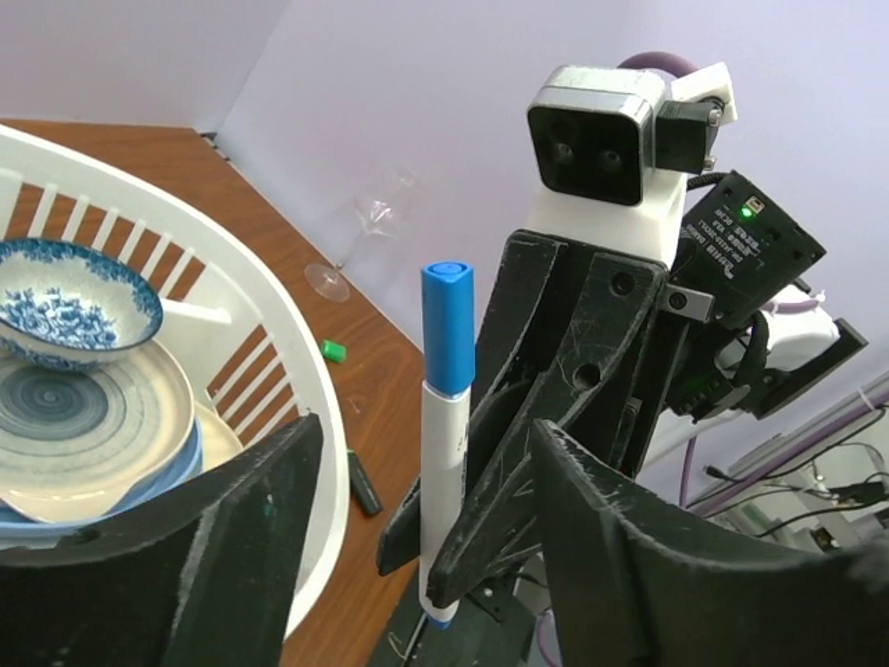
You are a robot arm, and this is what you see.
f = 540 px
### To blur out the blue patterned bowl at pixel [78, 309] for privacy, which half of the image should I blur, left or right?
left

### To turn away from the blue patterned bowl at pixel [78, 309], should the wrist camera pan right or left?
right

